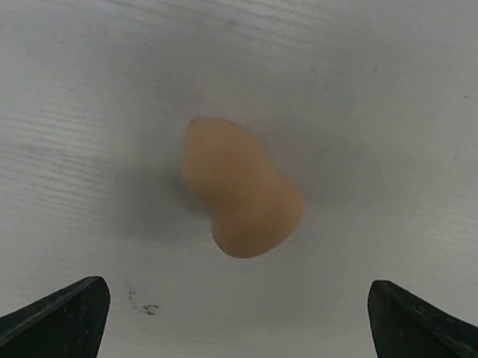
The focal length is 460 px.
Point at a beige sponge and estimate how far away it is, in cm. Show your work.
Location: (242, 187)
Endpoints: (206, 118), (274, 248)
Span in the image = √((274 - 206)² + (248 - 118)²) = 147 px
True span ≈ 5.5 cm
Distance = focal length · true span / span in the image = 460 · 5.5 / 147 = 17.2 cm
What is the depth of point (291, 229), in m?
0.18
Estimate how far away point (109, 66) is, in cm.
16.9
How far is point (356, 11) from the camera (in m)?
0.17
